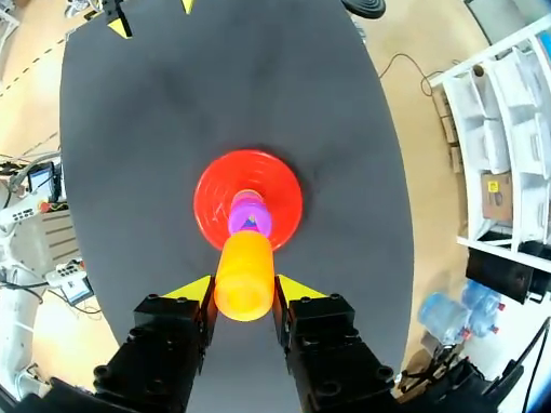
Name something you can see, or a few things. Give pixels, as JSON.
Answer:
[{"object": "orange cylinder", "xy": [245, 276]}]

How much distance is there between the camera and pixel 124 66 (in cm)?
31.7

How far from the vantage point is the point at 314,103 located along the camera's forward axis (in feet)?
1.182

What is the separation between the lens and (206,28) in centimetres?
32.6

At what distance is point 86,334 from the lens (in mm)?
1073

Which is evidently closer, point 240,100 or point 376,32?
point 240,100

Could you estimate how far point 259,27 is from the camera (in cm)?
33.6

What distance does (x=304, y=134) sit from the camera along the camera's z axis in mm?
364

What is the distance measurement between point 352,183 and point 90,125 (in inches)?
20.31

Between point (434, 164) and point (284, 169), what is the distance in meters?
1.327

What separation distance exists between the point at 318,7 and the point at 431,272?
5.252 ft

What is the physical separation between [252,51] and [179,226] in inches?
13.25

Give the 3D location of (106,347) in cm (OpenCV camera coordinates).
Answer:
(-119.9, 107.6, 109.3)

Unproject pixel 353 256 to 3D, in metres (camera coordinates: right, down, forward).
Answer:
(0.143, 0.091, 0.391)

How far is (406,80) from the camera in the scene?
1.120 metres

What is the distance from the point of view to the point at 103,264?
35.1cm

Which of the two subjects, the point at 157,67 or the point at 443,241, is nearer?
the point at 157,67
